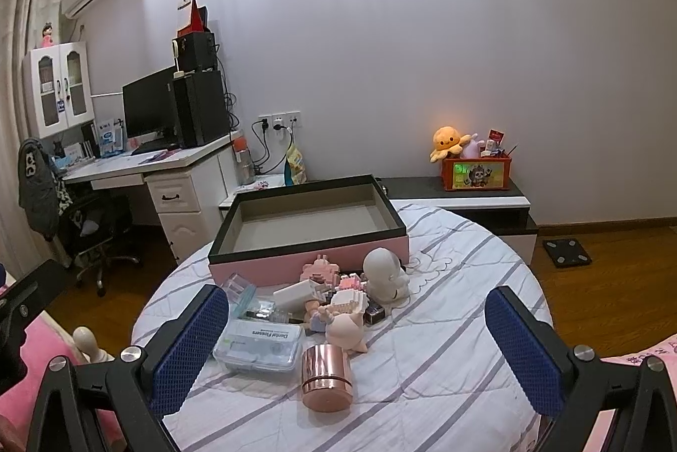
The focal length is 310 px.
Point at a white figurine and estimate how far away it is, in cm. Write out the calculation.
Position in the image: (386, 286)
Edges: (367, 278), (403, 272)
Size in the image = √((403 - 367)² + (278 - 272)²) = 36 px
Actual size ≈ 4.3 cm
Depth = focal length × actual size / size in the image = 310 × 4.3 / 36 = 37.0 cm
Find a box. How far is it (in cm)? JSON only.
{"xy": [486, 173], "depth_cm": 134.8}
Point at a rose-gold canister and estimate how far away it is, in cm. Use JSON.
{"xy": [325, 362], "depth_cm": 24.7}
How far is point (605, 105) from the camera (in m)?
1.272
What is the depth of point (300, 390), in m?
0.252
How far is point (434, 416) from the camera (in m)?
0.212
